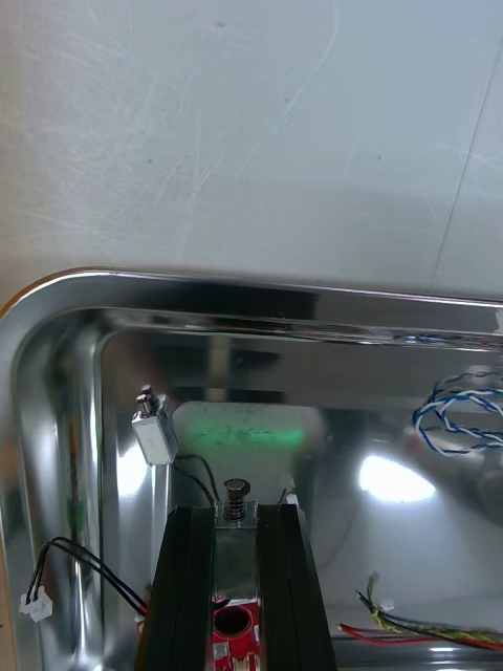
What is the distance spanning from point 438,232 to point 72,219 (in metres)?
0.131

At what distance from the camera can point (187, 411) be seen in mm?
168

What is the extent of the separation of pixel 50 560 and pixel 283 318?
140mm

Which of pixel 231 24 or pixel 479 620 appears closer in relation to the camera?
pixel 231 24

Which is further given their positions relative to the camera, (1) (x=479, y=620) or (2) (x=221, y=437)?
(1) (x=479, y=620)

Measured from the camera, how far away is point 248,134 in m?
0.135

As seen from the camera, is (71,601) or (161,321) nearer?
(161,321)

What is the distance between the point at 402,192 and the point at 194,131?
0.247 ft

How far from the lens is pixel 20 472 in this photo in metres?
0.139

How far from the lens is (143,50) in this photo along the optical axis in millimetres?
125

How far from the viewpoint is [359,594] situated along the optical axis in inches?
8.44

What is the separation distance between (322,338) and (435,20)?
11.0 cm

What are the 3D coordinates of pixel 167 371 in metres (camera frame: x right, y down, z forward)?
(-0.029, 0.018, 0.161)

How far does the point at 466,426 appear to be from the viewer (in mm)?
182

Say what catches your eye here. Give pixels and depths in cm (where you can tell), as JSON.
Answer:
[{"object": "black cable", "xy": [96, 564]}, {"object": "metal tray", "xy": [63, 305], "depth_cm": 11.9}]

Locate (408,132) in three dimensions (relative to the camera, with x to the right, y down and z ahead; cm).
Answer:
(5.7, -6.5, 13.9)

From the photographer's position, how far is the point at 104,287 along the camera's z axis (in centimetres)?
11.8

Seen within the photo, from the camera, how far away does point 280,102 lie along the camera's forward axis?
13.2 cm
